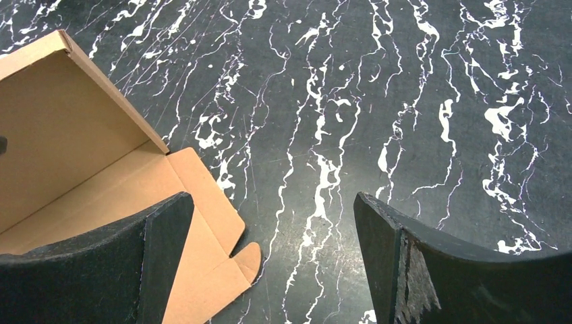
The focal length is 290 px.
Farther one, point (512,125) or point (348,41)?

Comparing point (348,41) and point (512,125), the more distant object is point (348,41).

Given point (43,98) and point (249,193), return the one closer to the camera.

Between point (43,98) and point (249,193), the one more in the foreground is point (43,98).

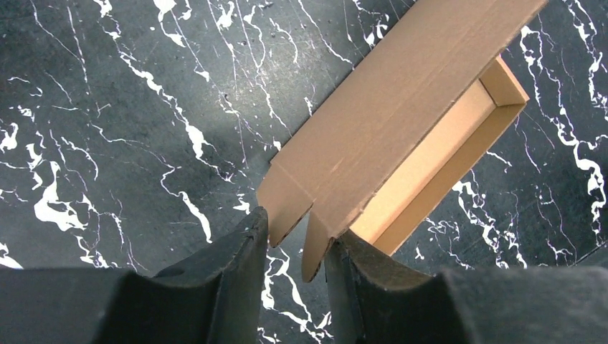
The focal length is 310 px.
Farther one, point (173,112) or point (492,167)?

Comparing point (492,167) and point (173,112), the more distant object is point (492,167).

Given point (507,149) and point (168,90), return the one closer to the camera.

Between point (507,149) and point (168,90), the one more in the foreground is point (168,90).

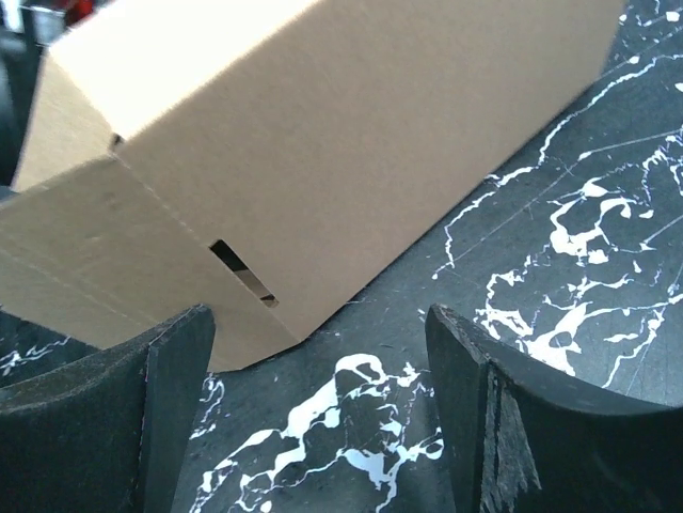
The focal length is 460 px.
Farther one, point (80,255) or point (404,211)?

Comparing point (404,211) and point (80,255), the more distant object is point (404,211).

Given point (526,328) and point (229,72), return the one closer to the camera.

Between point (526,328) and point (229,72), the one more in the foreground is point (229,72).

